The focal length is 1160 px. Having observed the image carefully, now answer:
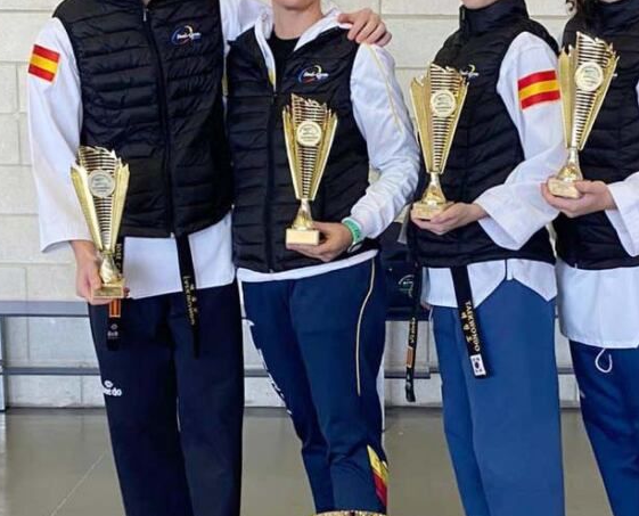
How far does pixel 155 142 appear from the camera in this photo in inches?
96.5

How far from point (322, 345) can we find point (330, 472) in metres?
0.28

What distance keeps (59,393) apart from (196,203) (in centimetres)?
249

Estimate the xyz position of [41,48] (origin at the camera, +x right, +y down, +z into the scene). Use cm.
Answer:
(-57, -43, 243)

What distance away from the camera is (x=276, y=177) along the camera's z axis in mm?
2412

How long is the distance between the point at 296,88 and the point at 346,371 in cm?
59

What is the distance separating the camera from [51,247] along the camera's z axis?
2.55 metres

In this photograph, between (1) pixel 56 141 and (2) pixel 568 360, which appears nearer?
(1) pixel 56 141

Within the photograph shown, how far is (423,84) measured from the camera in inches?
88.7

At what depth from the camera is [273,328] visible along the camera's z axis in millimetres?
2468

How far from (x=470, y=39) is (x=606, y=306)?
61cm

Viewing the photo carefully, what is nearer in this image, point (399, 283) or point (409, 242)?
point (409, 242)

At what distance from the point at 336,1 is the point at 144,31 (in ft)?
7.20

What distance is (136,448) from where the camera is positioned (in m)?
2.59

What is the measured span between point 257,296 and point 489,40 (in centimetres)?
71

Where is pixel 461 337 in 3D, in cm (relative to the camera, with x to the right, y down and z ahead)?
(29, 16, 236)

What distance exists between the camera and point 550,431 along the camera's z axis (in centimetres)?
234

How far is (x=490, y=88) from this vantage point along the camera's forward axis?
2319 millimetres

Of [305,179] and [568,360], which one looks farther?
[568,360]

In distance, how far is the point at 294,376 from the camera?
2506mm

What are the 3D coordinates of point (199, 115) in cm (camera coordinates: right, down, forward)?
(-25, -30, 246)
